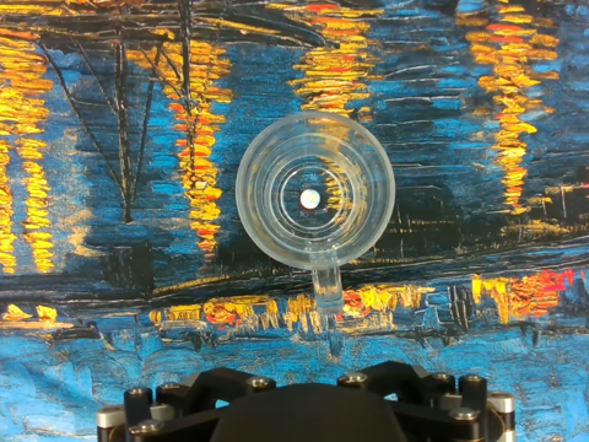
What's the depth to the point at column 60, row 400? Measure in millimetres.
Looks like 450 millimetres.

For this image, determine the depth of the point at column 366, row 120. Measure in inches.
17.6 inches.

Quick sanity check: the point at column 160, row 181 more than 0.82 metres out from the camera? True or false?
false

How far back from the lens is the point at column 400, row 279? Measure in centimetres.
Roughly 44.6 centimetres.

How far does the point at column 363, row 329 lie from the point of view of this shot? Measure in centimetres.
Somewhere near 44.6 centimetres.

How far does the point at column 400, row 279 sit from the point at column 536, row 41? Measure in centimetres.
Estimated: 22.0 centimetres.

